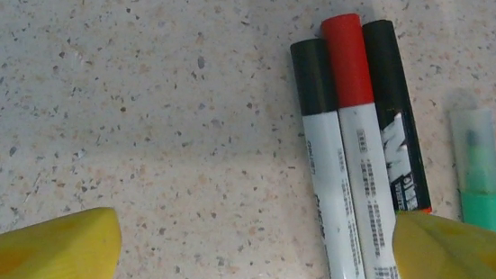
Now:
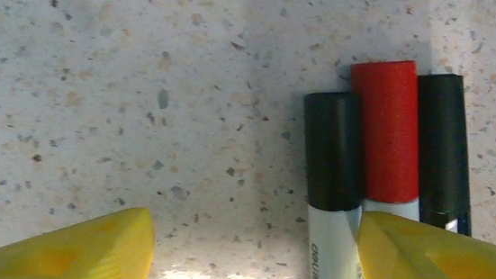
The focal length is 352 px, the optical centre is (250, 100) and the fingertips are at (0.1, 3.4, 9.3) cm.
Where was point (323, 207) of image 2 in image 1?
[310, 113]
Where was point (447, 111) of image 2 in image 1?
[384, 43]
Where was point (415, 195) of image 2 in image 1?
[371, 100]
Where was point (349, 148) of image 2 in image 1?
[322, 73]
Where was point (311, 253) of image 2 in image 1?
[308, 150]
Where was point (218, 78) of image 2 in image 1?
[234, 45]
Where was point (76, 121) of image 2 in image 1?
[147, 83]
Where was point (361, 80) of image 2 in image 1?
[325, 31]
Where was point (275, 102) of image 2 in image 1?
[274, 57]
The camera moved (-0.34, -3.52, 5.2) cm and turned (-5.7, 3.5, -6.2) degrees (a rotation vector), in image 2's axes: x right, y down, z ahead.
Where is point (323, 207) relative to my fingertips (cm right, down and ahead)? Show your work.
Match in image 1: (310, 113)
Lens distortion: small
Without the rotation = (310, 113) rotated by (5.7, -3.5, 6.2) degrees = (288, 83)
Shift in y = 83 - 207 = -124 px
Pixels from centre = 83 - 100 = -17 px
Depth = (focal length * move down - pixels from centre * move ahead) / shift = (352 * (-3.52) - (-17) * 5.2) / (-124) = (-1239.04 - (-88.4)) / (-124) = -1150.64 / (-124) = 9.3 cm
Right of the camera = (x - centre x) * depth / focal length = (323 - 250) * 9.3 / 352 = 1.9 cm
Down from the camera = (y - centre y) * depth / focal length = (207 - 100) * 9.3 / 352 = 2.8 cm
From the fingertips = (right, down, depth) - fingertips = (1.9, 2.8, 9.3) - (0.1, 3.4, 9.3) = (1.8, -0.6, 0.0) cm
Between the fingers? yes
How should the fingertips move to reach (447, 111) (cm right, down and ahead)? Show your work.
Match in image 1: (384, 43)
Lens distortion: small
Without the rotation = (384, 43) rotated by (5.7, -3.5, 6.2) degrees = (369, 22)
Shift in y = 22 - 111 = -89 px
Pixels from centre = 22 - 100 = -78 px
Depth = (focal length * move down - pixels from centre * move ahead) / shift = (352 * (-3.52) - (-78) * 5.2) / (-89) = (-1239.04 - (-405.6)) / (-89) = -833.44 / (-89) = 9.4 cm
Right of the camera = (x - centre x) * depth / focal length = (447 - 250) * 9.4 / 352 = 5.3 cm
Down from the camera = (y - centre y) * depth / focal length = (111 - 100) * 9.4 / 352 = 0.3 cm
From the fingertips = (right, down, depth) - fingertips = (5.3, 0.3, 9.4) - (0.1, 3.4, 9.3) = (5.2, -3.1, 0.1) cm
Between the fingers? no
